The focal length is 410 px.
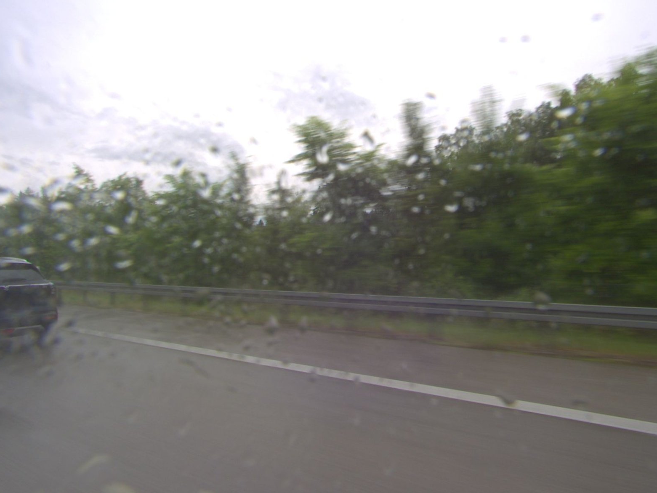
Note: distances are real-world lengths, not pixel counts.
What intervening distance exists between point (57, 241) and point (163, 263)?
12753mm

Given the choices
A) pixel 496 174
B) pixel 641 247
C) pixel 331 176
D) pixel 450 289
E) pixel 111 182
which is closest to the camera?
pixel 641 247

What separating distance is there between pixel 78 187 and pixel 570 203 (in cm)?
2176

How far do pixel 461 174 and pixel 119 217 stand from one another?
16.8m

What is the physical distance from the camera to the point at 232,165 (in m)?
16.6

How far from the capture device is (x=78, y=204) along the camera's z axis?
2133 cm

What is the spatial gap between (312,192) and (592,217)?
799 centimetres

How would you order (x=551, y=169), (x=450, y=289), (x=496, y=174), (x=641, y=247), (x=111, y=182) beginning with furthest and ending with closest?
1. (x=450, y=289)
2. (x=111, y=182)
3. (x=551, y=169)
4. (x=496, y=174)
5. (x=641, y=247)

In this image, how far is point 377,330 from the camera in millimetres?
9832

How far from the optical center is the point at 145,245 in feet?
55.5

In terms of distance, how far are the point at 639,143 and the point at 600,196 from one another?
1253mm

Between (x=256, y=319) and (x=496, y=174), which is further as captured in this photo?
(x=256, y=319)

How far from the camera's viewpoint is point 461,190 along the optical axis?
34.3 feet

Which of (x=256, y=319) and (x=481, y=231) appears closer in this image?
(x=481, y=231)

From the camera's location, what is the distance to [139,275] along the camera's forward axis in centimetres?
1672

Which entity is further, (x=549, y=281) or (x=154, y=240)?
(x=154, y=240)

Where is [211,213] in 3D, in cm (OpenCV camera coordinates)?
(-489, -132, 1773)

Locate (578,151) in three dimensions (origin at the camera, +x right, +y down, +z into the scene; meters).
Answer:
(6.14, -2.24, 9.82)

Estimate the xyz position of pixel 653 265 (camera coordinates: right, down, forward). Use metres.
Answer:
(6.74, 0.37, 8.15)

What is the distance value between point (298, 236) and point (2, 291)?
7522 mm

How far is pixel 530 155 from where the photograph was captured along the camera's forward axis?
33.1 feet

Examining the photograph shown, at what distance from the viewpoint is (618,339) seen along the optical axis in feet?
27.3

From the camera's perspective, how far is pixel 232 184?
1674 centimetres
